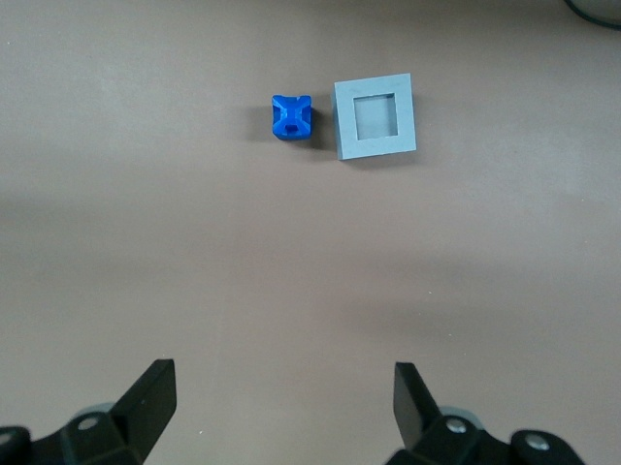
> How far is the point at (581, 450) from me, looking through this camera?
60.5 cm
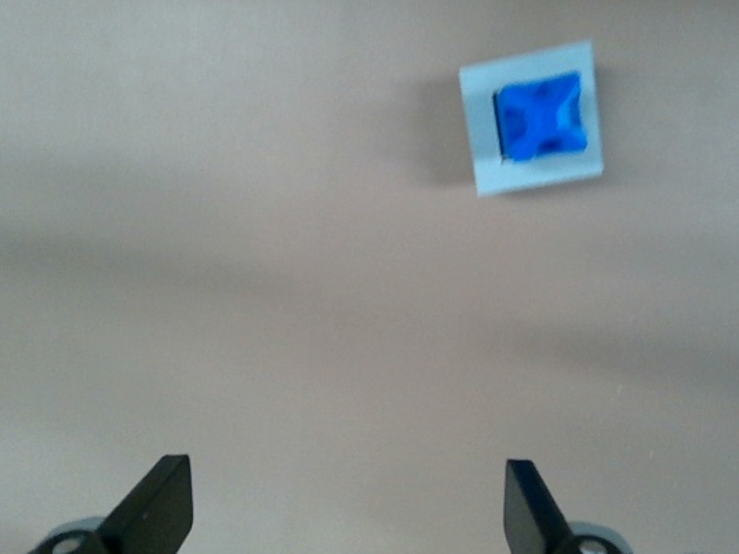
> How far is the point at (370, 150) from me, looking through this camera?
47.1 cm
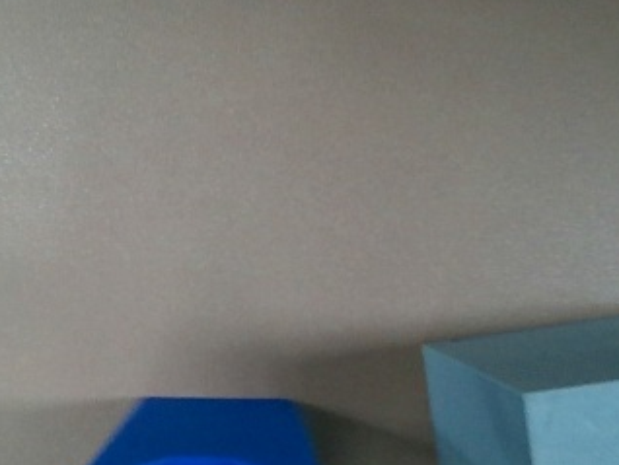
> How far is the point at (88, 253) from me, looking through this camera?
20.7 cm
